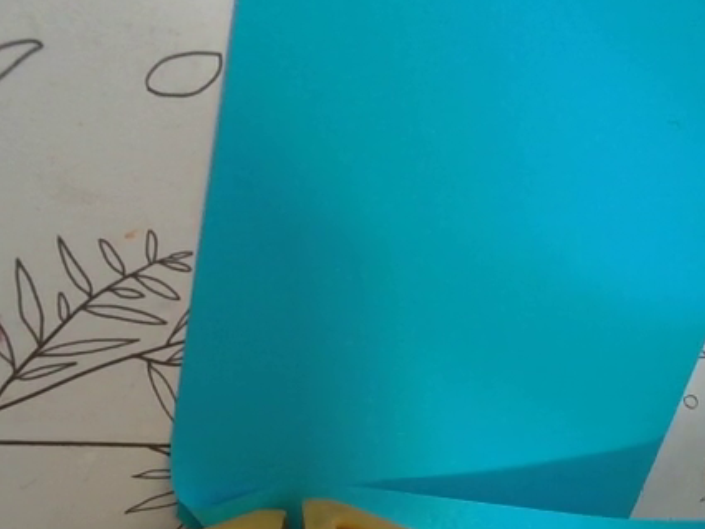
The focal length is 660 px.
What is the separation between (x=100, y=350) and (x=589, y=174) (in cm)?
7.5

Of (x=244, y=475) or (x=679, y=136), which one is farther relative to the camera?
(x=679, y=136)

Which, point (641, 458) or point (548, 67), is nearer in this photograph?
point (548, 67)

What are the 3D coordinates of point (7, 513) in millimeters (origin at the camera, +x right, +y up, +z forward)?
(-39, -28, 69)

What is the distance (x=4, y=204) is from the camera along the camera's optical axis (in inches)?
2.38

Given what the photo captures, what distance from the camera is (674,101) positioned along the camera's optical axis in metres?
0.108

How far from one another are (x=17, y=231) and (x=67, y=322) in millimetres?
11

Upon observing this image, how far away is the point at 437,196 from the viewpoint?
0.088 meters

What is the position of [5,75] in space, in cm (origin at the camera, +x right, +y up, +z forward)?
(-3.2, 1.8, 5.8)

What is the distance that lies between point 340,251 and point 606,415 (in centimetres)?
7.0

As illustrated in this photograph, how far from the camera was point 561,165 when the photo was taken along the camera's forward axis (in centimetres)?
9.9

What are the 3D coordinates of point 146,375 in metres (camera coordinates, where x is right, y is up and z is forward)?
(-0.024, -0.013, 0.074)

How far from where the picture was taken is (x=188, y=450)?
7.9cm

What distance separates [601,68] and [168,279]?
0.068m

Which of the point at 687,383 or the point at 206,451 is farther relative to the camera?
the point at 687,383

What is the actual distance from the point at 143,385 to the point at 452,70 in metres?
0.054

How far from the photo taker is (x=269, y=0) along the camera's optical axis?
6.9 cm

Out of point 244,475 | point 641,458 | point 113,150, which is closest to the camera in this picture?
point 113,150

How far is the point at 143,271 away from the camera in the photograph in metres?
0.070

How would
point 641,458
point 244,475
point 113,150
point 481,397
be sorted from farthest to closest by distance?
point 641,458, point 481,397, point 244,475, point 113,150

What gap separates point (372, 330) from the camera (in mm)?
89

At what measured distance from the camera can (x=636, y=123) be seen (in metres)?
0.105

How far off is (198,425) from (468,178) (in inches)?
1.89
